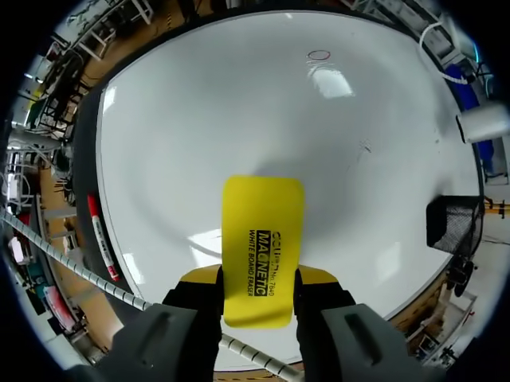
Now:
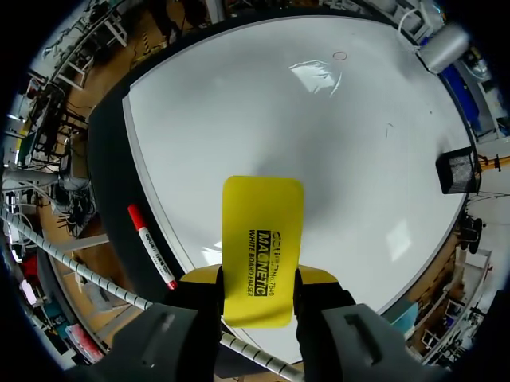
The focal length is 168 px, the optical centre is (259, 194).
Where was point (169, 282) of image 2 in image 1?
[108, 266]
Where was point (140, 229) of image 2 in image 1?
[93, 217]
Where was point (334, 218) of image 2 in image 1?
hidden
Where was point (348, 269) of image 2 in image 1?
hidden
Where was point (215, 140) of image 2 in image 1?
[147, 149]
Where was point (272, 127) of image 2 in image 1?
[196, 141]
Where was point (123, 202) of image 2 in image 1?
[87, 190]
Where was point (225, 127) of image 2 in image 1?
[157, 137]
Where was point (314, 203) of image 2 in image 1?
hidden
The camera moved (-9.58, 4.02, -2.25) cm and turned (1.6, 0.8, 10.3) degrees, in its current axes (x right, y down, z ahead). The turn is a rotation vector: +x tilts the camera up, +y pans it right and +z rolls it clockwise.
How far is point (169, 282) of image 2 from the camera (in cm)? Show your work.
In image 1: (108, 266)
Lens distortion: too large to triangulate
Depth ≈ 17.9 cm
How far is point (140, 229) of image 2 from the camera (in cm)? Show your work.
In image 1: (93, 217)
Lens distortion: too large to triangulate
Depth ≈ 18.4 cm
